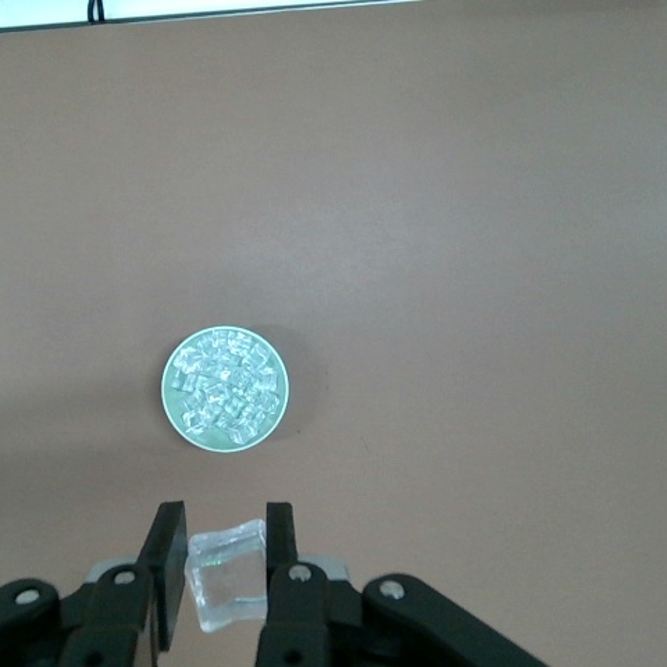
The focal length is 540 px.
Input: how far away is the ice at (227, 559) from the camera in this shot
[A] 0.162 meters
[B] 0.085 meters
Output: [A]
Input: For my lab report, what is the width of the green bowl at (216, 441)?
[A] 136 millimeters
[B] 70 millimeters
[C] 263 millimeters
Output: [A]
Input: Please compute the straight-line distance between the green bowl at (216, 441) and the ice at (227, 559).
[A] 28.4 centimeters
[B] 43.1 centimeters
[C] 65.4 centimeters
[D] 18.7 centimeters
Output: [B]
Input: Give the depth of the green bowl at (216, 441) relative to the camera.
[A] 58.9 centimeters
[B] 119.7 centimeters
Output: [A]
